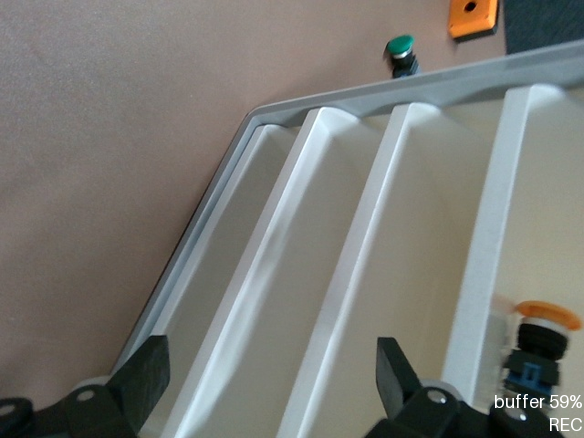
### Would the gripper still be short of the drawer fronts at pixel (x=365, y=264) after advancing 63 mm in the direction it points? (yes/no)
No

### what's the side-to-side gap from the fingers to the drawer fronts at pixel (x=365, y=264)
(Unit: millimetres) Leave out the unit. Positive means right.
49

